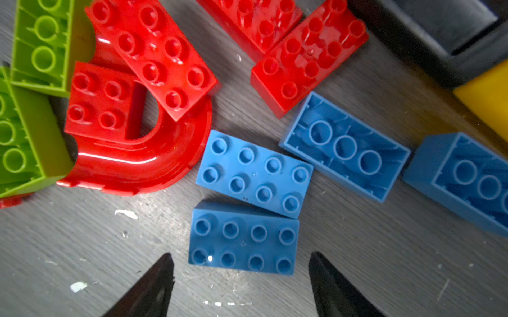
> Two claims: the lime green lego at 53,31 is to the left of the blue rectangular studded plastic brick at 247,172, or the lime green lego at 53,31 is to the right of the blue rectangular studded plastic brick at 247,172, from the camera's view. Which direction appears in the false claim: left or right?
Right.
> If a scanner moves across this frame left to right, which of the lime green lego at 53,31 or the blue rectangular studded plastic brick at 247,172 gets scanned earlier?
The lime green lego.
